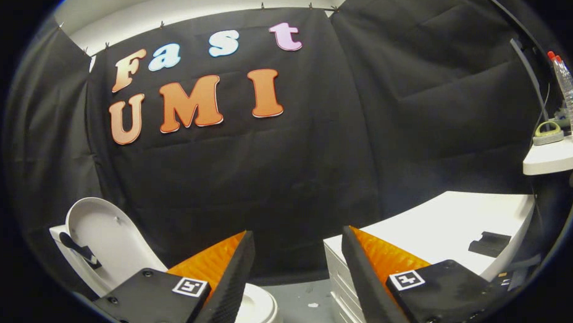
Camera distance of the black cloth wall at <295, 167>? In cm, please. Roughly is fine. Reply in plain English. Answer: Relative to the camera, the black cloth wall at <295, 167> sits at a depth of 118 cm.
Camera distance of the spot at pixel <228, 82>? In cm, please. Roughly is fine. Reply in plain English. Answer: Relative to the camera, the spot at pixel <228, 82> sits at a depth of 110 cm.
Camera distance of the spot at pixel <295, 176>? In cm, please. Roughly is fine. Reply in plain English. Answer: Relative to the camera, the spot at pixel <295, 176> sits at a depth of 119 cm.
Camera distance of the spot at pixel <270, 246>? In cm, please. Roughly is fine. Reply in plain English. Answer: Relative to the camera, the spot at pixel <270, 246> sits at a depth of 120 cm.
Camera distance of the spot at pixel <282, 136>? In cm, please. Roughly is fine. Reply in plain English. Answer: Relative to the camera, the spot at pixel <282, 136> sits at a depth of 117 cm.
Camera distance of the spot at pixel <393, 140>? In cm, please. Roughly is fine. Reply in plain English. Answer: Relative to the camera, the spot at pixel <393, 140> sits at a depth of 112 cm.
